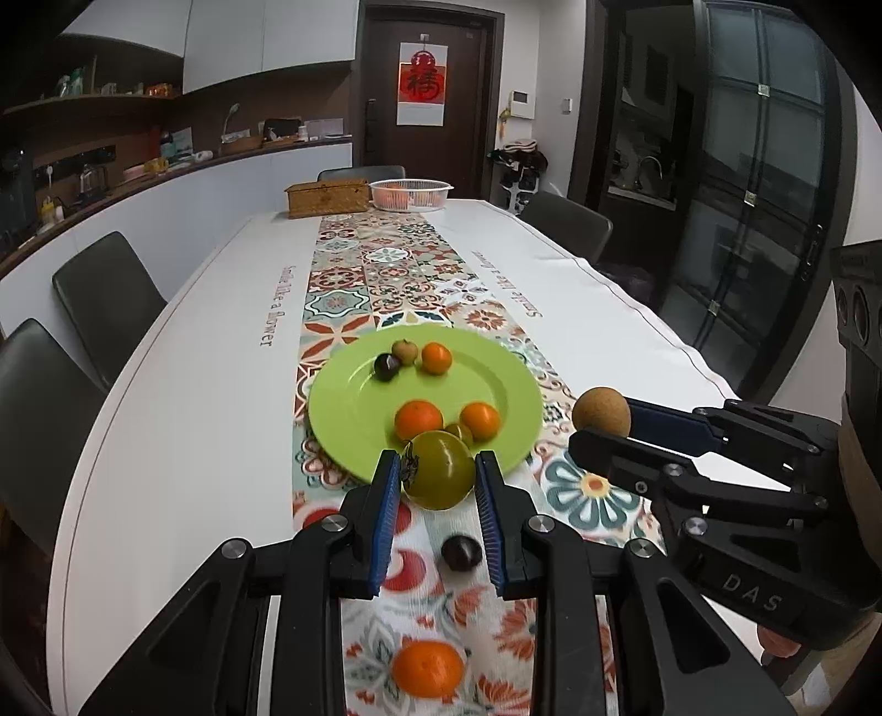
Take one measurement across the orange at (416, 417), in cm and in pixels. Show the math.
Real size ~ 3.8 cm
Edges: (394, 426), (438, 410)
Apparent size = sqrt((438 - 394)**2 + (426 - 410)**2) = 47 px
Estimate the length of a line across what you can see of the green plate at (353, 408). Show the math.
Real size ~ 21.8 cm
Edges: (308, 408), (540, 394)
Apparent size = sqrt((540 - 308)**2 + (408 - 394)**2) = 232 px
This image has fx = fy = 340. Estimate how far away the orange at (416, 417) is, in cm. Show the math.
Distance = focal length * real size / apparent size = 340 * 3.8 / 47 = 27.5 cm
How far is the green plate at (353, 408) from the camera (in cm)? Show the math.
Distance = focal length * real size / apparent size = 340 * 21.8 / 232 = 31.9 cm
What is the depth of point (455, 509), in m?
0.244
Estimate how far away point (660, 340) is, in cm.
46.2
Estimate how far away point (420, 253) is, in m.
0.650
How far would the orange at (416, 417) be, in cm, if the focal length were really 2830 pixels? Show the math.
Distance = focal length * real size / apparent size = 2830 * 3.8 / 47 = 228.8 cm
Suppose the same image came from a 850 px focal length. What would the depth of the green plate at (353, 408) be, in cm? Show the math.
Distance = focal length * real size / apparent size = 850 * 21.8 / 232 = 79.9 cm
